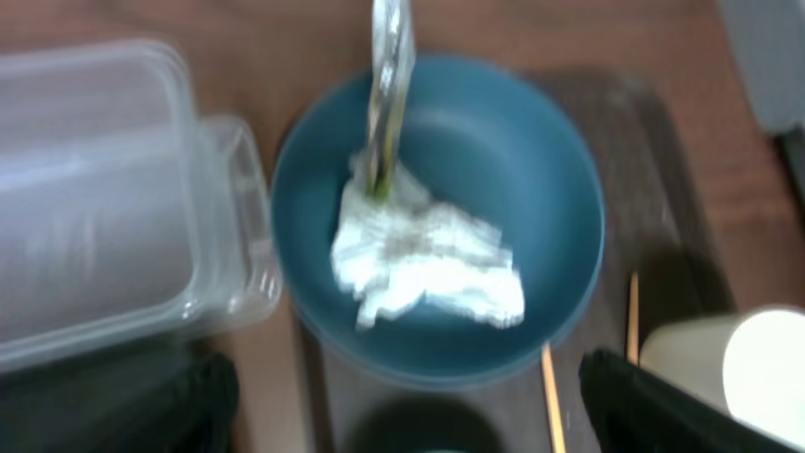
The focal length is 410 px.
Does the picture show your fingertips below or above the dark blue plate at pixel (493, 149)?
below
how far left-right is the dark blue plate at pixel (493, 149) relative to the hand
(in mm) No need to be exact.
right: 64
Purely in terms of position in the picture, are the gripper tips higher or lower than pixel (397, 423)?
higher
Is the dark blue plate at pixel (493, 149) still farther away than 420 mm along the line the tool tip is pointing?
no
